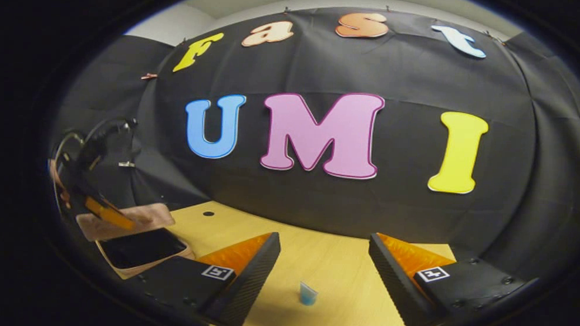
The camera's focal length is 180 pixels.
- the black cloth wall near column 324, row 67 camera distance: 498 mm
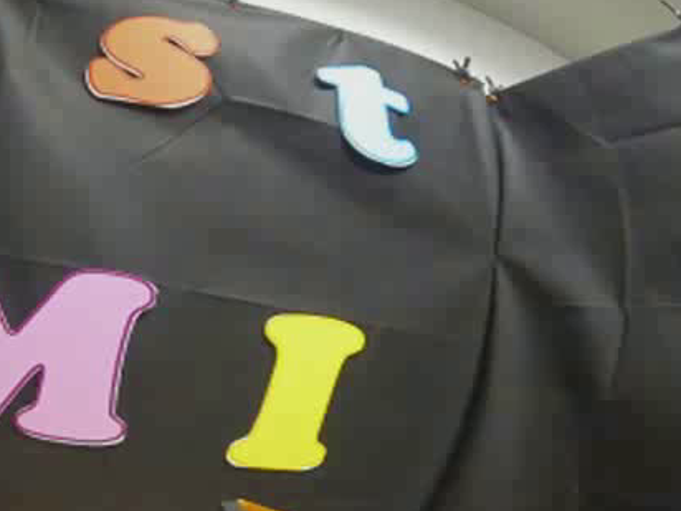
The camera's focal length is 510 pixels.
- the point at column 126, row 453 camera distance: 621 mm
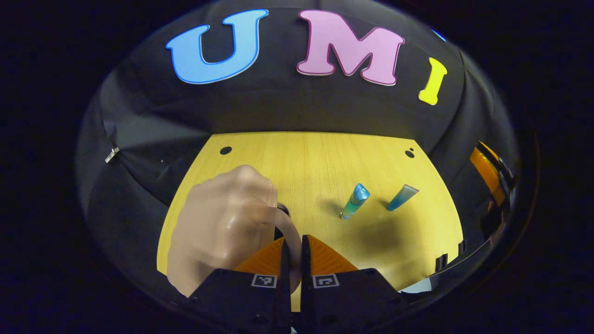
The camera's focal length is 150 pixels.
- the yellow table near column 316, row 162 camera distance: 560 mm
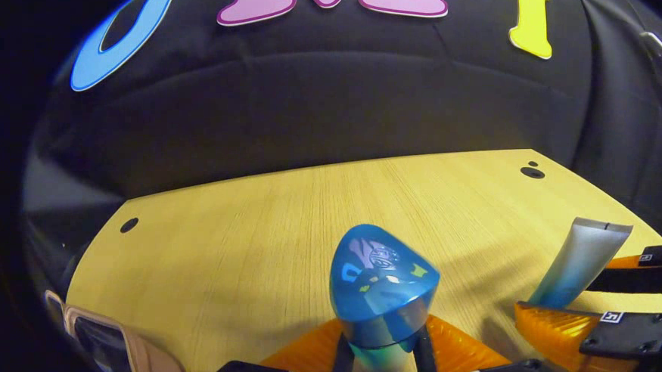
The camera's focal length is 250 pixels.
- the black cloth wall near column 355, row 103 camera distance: 401 mm
